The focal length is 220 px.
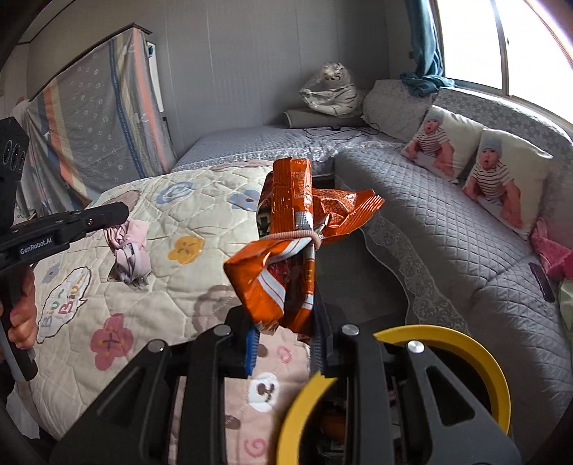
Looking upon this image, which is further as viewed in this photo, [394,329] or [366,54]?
[366,54]

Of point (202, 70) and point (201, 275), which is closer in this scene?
point (201, 275)

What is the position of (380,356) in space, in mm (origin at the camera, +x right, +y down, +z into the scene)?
(31, 42, 61)

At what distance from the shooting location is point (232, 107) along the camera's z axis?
1.74 m

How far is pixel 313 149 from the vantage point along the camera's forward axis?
1.15m

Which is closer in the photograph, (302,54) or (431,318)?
(431,318)

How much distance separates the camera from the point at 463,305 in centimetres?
38.3

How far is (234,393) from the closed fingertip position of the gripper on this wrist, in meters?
0.12

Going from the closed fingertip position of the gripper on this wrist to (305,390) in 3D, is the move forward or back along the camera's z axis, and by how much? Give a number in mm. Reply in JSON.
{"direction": "forward", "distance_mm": 41}

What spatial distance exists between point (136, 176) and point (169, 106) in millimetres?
757

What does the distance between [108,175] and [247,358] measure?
1.99 meters

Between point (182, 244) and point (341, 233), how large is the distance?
0.27m

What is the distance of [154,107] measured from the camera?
49.22 inches

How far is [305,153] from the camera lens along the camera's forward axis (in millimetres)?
1145

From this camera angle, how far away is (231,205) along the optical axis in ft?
1.30

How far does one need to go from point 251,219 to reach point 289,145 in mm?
937

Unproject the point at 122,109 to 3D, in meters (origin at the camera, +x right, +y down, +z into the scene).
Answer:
(-1.213, -0.903, 1.087)

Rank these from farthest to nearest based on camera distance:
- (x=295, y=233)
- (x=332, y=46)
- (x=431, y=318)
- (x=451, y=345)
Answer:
(x=332, y=46) > (x=431, y=318) > (x=451, y=345) > (x=295, y=233)

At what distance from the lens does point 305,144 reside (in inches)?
46.81

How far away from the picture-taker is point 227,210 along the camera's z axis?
377mm

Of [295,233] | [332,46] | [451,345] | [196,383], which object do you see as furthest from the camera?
[332,46]

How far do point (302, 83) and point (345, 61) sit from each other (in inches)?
20.12

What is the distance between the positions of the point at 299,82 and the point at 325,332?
2159mm

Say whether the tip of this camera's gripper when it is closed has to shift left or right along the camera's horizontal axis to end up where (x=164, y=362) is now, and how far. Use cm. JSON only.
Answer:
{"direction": "left", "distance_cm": 4.2}

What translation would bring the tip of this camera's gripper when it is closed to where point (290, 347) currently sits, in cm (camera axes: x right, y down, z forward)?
(0.4, 9.7, 10.0)

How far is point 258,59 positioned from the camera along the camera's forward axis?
1.50m

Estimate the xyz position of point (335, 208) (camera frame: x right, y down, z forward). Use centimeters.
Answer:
(2.9, -1.4, 13.2)
